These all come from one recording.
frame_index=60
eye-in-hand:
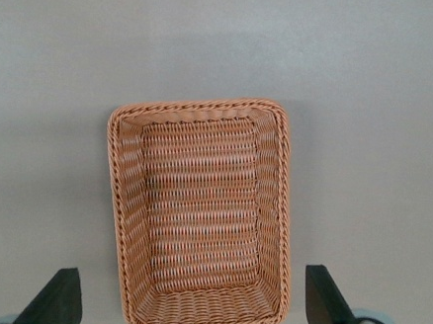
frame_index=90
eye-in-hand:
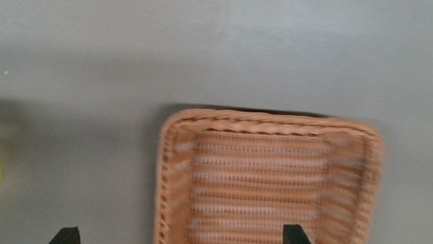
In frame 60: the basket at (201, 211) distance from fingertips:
16.8 in
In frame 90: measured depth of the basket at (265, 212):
17.6 in
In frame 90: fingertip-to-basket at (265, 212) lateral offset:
3.6 in right
